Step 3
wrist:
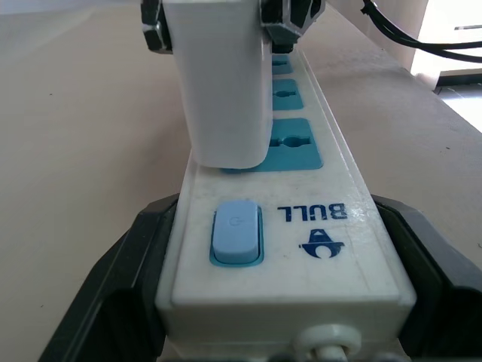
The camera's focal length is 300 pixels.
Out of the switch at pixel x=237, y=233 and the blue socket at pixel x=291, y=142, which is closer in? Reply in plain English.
Out of the switch at pixel x=237, y=233 and the blue socket at pixel x=291, y=142, closest to the camera is the switch.

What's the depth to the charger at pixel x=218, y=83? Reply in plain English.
The camera is separated from the charger at pixel x=218, y=83 by 72 millimeters.

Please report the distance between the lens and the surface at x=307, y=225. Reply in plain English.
The surface at x=307, y=225 has a depth from the camera of 75 millimeters.

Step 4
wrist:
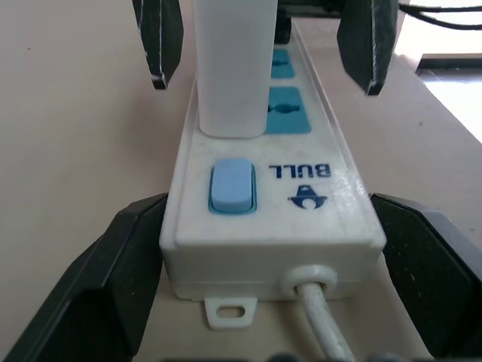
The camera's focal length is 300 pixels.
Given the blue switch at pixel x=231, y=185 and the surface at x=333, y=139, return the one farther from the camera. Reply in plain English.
As for the blue switch at pixel x=231, y=185 and the surface at x=333, y=139, the farther away is the surface at x=333, y=139.

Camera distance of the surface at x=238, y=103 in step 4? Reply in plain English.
The estimated depth of the surface at x=238, y=103 in step 4 from the camera is 100 millimeters.

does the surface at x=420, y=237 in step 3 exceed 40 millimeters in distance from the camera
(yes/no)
yes

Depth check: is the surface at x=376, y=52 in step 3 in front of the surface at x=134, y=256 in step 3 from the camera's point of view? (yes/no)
no

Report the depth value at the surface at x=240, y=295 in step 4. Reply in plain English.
The estimated depth of the surface at x=240, y=295 in step 4 from the camera is 92 millimeters.

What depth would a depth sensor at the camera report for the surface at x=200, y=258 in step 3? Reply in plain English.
In camera coordinates, the surface at x=200, y=258 in step 3 has a depth of 69 millimeters.

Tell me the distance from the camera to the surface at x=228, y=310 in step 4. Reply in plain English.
The camera's distance to the surface at x=228, y=310 in step 4 comes out to 94 millimeters.

